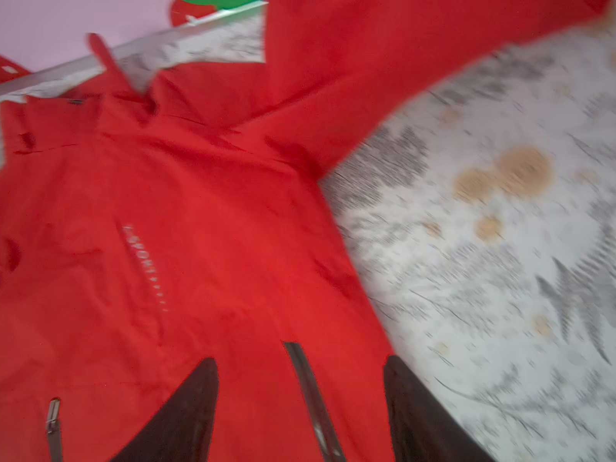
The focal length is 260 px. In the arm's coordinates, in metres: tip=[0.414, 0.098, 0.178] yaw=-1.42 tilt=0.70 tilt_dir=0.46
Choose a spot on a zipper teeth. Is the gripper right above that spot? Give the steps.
Zipper teeth: pixel (325, 434)
Where the gripper would land: (340, 322)
Error right in the picture ≈ -0.018 m
Error up in the picture ≈ -0.092 m
Picture right, in the arm's axes = (cos(yaw), sin(yaw)) = (cos(-1.42), sin(-1.42)) = (0.150, -0.989)
Picture up, in the arm's axes = (-sin(yaw), cos(yaw)) = (0.989, 0.150)
Move = error right · picture right + error up · picture up = -0.018 · (0.150, -0.989) + (-0.092) · (0.989, 0.150) = (-0.094, 0.004) m
Target = tip + move = (0.414, 0.098) + (-0.094, 0.004) = (0.320, 0.102) m
Length of the move = √((-0.094)² + 0.004²) = 0.094 m
Lined up (within 0.02 m)? 0.094 ≥ 0.02, so no
